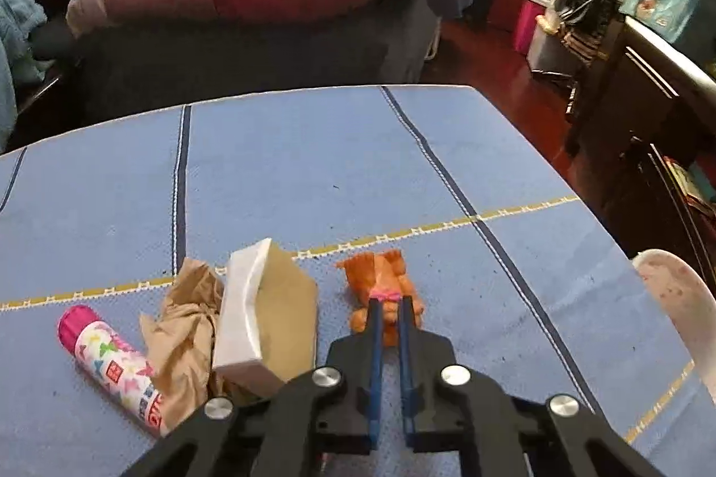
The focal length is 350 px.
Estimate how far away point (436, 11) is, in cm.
36.9
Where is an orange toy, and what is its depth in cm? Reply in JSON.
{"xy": [373, 273], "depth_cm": 14.4}
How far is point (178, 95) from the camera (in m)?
0.401
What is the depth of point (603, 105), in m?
1.037
